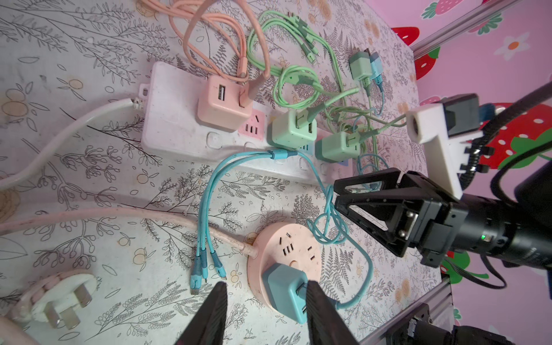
Along the viewing direction, how far away is the pink charger near <222, 103>?
=> 16 centimetres
What's the distance to the spot at <362, 201> from the camera position?
=> 21 centimetres
Between the white power strip near <179, 119> and the pink charger near <222, 103>, how far is it?
=> 5 centimetres
Seen from the camera, which is farther off, the white power strip near <179, 119> or the spot at <260, 166>?
=> The spot at <260, 166>
How far does the spot at <382, 133> lie from the point of view of this shot?
=> 47 centimetres
Estimate depth: the spot at <44, 155>.
=> 14 centimetres
